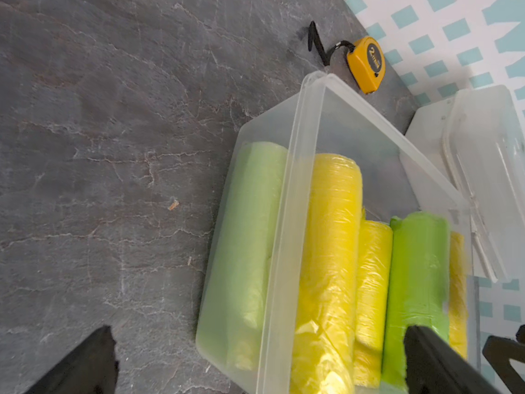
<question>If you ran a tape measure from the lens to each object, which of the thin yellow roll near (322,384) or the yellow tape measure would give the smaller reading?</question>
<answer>The thin yellow roll.</answer>
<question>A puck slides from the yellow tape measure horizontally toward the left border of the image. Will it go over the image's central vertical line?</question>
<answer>Yes.</answer>
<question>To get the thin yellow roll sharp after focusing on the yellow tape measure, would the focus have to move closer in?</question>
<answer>Yes.</answer>
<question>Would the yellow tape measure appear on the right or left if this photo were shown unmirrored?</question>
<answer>Right.</answer>
